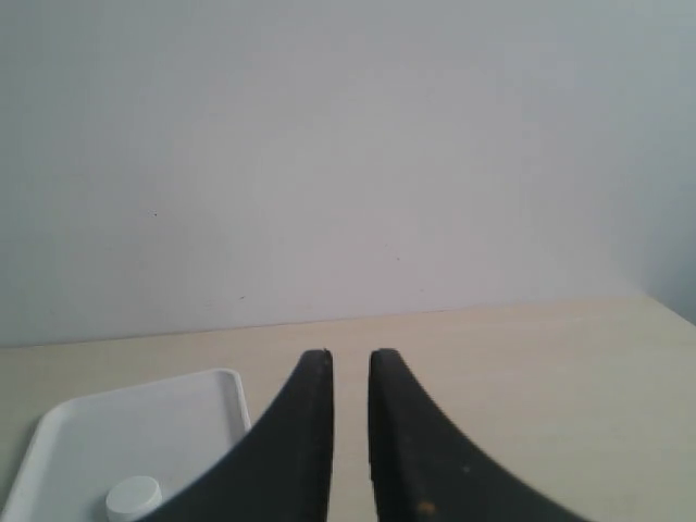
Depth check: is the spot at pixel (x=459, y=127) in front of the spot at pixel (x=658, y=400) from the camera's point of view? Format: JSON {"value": false}
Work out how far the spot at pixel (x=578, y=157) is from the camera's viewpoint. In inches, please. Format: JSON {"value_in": 25.7}
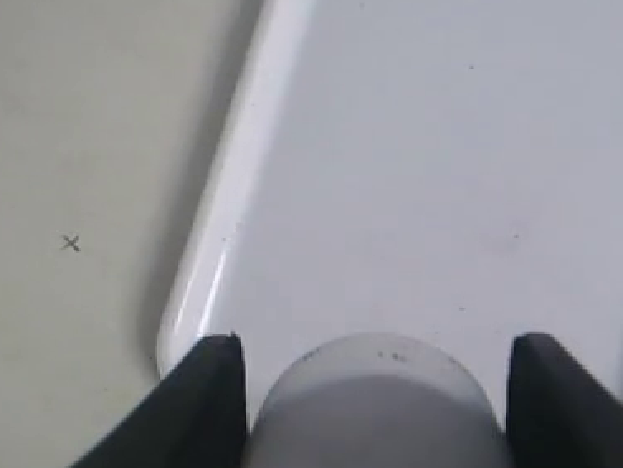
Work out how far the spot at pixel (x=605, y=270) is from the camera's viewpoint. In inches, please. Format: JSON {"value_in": 12.0}
